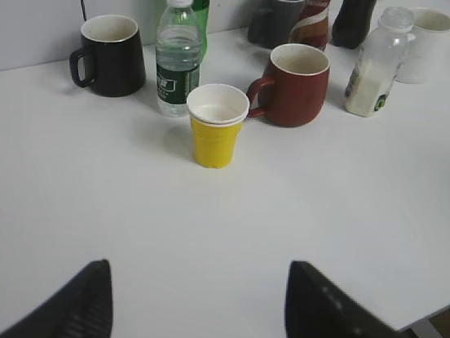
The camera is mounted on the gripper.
> How much length does the yellow cup at (x=215, y=126) have in cm? Just the number.
10
> the yellow cup at (x=215, y=126), width
Give it in cm. Just the number.
6
> How far off is the yellow cup at (x=215, y=126) from whoever took this picture in cm? Just the number.
43
